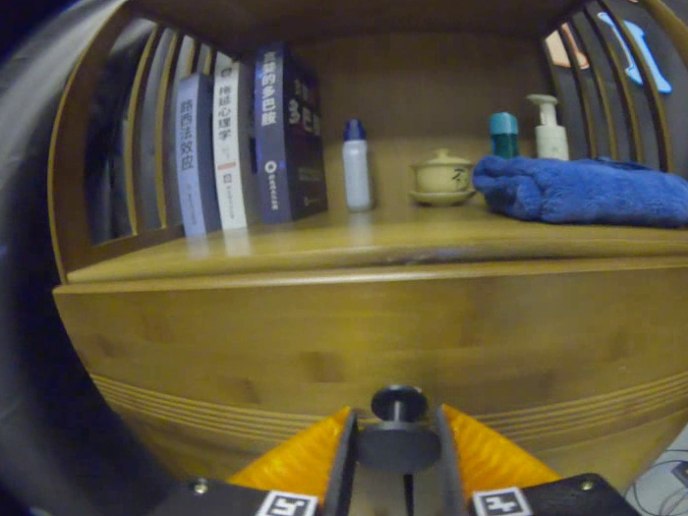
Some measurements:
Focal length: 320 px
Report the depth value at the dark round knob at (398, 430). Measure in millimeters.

101

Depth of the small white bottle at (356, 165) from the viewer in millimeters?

395

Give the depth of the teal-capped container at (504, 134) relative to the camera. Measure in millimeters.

351

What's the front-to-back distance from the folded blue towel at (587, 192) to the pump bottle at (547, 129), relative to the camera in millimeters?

173

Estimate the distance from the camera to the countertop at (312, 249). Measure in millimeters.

158

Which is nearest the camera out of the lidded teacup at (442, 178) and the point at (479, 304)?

point at (479, 304)

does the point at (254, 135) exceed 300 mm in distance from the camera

yep

